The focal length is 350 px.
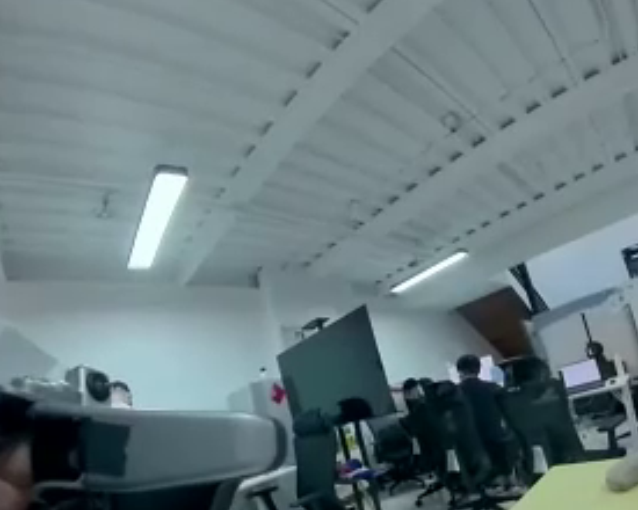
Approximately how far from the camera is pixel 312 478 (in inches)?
79.34

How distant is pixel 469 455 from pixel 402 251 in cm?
282.7

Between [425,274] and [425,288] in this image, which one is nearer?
[425,274]

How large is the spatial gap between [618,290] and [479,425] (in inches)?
142.39

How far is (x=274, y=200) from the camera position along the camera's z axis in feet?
10.298

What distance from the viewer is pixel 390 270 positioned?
16.278ft

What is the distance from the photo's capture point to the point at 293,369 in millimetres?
2769

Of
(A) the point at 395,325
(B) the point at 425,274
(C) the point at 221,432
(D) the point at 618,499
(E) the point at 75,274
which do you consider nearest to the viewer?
(C) the point at 221,432

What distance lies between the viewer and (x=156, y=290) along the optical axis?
3.561 metres

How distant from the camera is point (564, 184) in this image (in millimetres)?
3529

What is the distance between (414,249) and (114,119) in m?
3.528

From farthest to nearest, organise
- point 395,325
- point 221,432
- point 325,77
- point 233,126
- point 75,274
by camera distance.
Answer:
point 395,325 > point 75,274 > point 233,126 > point 325,77 > point 221,432

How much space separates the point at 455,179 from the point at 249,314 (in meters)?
2.602

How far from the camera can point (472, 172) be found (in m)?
2.877

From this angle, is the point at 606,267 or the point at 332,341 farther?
the point at 606,267

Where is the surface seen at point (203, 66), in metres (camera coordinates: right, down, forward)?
(-0.630, -1.026, 1.878)

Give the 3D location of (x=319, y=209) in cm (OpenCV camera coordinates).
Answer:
(-0.3, -42.8, 341.3)

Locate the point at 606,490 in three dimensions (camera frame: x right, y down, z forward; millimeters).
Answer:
(691, 535, 535)

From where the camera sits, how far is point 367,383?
2112 millimetres

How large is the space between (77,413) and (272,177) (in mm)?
2830

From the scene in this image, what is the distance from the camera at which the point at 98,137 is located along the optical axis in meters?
2.091

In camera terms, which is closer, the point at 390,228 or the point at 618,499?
the point at 618,499

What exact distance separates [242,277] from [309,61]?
2.787 m
